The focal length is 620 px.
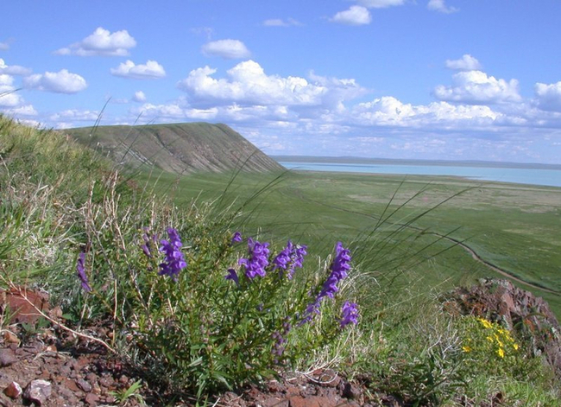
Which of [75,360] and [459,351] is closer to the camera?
[75,360]

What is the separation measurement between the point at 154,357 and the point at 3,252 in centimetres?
145

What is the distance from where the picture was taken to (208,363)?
3.17 meters

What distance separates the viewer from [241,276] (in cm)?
341

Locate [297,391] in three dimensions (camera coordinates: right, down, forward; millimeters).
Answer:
(95, 1058, 3473)

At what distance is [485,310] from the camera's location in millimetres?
7762

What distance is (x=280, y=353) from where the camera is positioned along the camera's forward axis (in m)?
3.33

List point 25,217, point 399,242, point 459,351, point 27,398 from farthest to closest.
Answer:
1. point 399,242
2. point 25,217
3. point 459,351
4. point 27,398

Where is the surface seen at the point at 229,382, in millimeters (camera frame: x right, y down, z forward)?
(-274, 952, 3291)

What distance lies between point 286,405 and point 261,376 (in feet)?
0.70

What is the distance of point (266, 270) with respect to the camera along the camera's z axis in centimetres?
348

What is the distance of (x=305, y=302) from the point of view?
135 inches

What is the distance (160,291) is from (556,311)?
50.4 feet

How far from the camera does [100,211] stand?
18.0ft

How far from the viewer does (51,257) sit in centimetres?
453

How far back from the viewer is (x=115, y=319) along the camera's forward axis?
3.59 meters

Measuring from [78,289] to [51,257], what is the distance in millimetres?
629

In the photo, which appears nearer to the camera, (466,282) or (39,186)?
(39,186)

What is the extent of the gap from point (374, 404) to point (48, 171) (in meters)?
5.52

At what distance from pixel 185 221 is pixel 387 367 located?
3188 mm

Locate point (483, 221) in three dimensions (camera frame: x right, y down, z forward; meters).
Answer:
(11.91, 1.06, 36.19)

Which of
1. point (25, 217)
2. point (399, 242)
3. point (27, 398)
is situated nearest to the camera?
point (27, 398)

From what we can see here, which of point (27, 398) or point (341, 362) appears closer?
point (27, 398)
